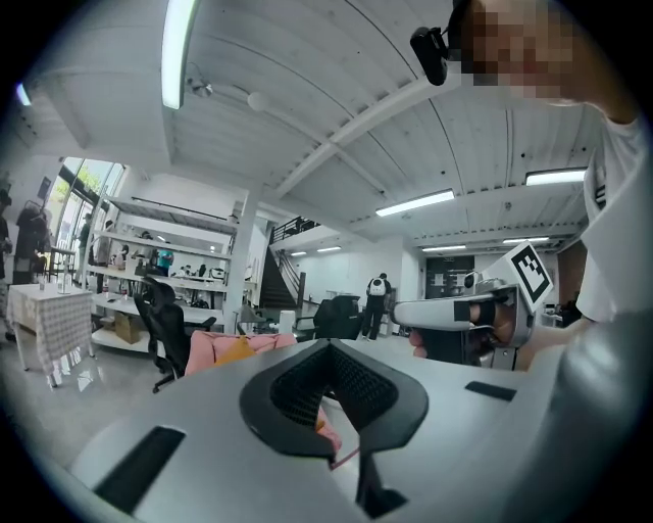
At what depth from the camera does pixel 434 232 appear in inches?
148.40

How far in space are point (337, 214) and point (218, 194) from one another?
5.44 metres

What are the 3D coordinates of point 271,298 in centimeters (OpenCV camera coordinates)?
(-189.0, 128.0, 507.4)

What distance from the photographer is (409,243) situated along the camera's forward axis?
174.73 inches

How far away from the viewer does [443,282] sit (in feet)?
15.94

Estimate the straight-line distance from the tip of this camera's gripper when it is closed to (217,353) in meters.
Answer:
0.96

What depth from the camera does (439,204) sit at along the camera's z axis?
2.48 metres

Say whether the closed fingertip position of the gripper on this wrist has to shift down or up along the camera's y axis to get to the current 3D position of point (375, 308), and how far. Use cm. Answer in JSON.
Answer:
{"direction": "down", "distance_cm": 114.2}

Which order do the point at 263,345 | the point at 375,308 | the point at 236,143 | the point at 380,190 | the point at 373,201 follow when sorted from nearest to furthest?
the point at 263,345 → the point at 236,143 → the point at 380,190 → the point at 373,201 → the point at 375,308

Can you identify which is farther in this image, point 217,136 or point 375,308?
point 375,308

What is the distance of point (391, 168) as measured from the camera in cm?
188.9

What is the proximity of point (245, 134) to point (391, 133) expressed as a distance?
5.782ft

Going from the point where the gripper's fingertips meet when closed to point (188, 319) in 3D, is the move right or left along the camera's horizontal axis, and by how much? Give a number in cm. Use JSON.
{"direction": "left", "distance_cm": 165.4}

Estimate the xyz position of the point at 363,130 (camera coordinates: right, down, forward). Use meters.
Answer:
(0.367, -1.306, 1.232)

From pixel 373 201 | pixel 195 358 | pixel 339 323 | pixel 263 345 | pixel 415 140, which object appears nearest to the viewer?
pixel 195 358

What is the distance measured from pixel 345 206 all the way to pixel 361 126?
6.687ft

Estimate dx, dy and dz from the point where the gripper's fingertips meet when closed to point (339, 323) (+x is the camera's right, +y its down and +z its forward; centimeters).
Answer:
(8.8, 41.5, 101.2)

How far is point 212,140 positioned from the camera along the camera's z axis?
4.895 feet

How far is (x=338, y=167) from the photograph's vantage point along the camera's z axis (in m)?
2.06

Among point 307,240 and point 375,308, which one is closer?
point 375,308

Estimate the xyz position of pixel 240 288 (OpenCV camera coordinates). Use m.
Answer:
(-1.396, 0.434, 2.283)

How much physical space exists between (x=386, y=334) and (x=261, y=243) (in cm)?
468.7

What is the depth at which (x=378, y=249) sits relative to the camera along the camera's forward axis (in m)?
4.66

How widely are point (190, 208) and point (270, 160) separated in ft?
19.85

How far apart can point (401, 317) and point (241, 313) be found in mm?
2627

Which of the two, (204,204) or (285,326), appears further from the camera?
(204,204)

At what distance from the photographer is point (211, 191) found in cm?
516.6
